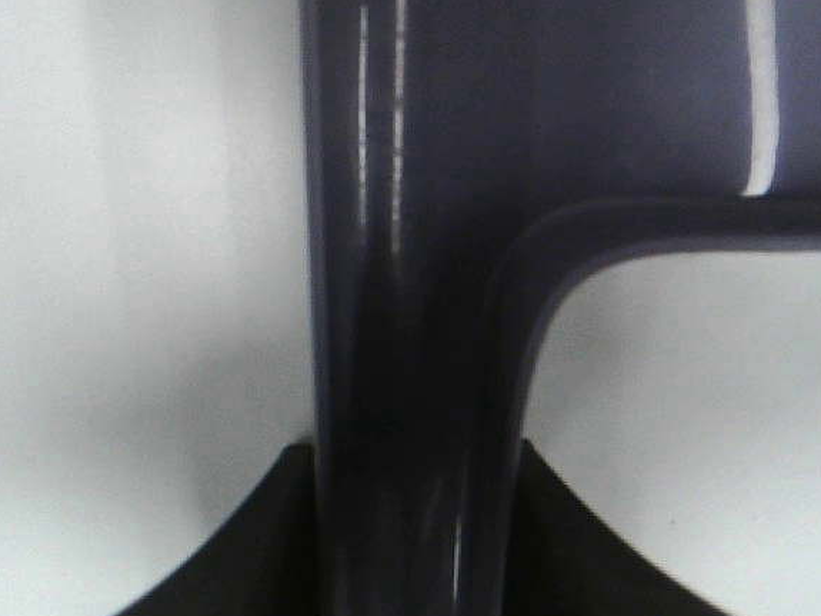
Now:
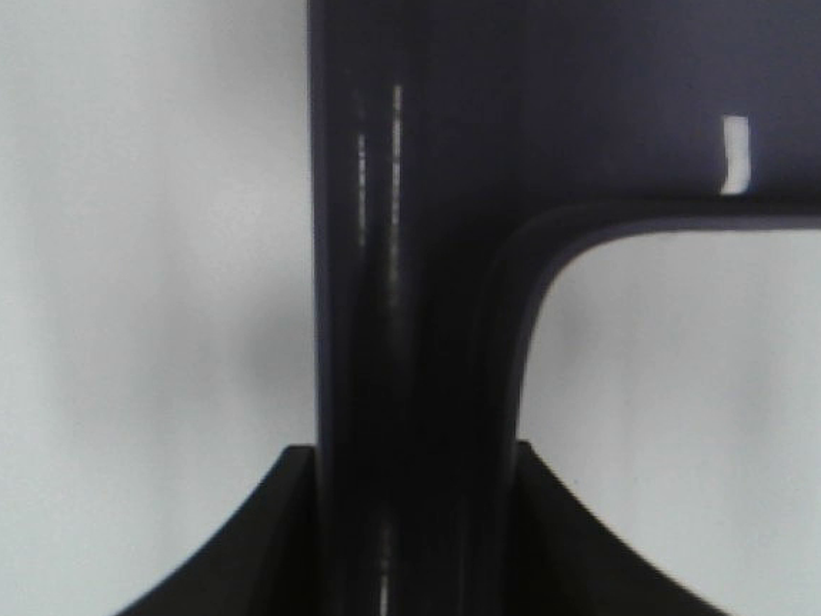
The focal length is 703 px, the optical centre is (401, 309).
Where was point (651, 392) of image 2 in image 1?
[794, 404]
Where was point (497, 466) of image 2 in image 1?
on the gripper
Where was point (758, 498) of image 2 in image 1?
out of view
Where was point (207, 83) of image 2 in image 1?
out of view
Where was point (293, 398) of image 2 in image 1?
[284, 413]
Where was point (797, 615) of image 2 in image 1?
out of view
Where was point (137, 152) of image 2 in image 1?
[27, 44]
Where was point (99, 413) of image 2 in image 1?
[5, 436]
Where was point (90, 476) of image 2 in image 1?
[2, 518]
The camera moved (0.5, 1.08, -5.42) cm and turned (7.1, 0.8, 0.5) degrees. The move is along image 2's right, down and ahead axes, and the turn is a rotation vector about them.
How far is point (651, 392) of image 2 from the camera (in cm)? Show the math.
Same point in image 1: (794, 404)
Lens distortion: small
Corrected for the turn = (794, 404) rotated by (-7.1, -0.8, -0.5) degrees = (792, 490)
Disparity in x = 792 - 651 = 141 px
Pixels from centre = 792 - 401 = 391 px
Depth = (focal length * move right - pixels from centre * move ahead) / disparity = (703 * 0.5 - 391 * (-5.42)) / 141 = (351.5 - (-2119.22)) / 141 = 2470.72 / 141 = 17.5 cm
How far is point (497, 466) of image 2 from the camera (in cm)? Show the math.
Same point in image 1: it moves with the camera, so can't triangulate
Depth: about 11.1 cm
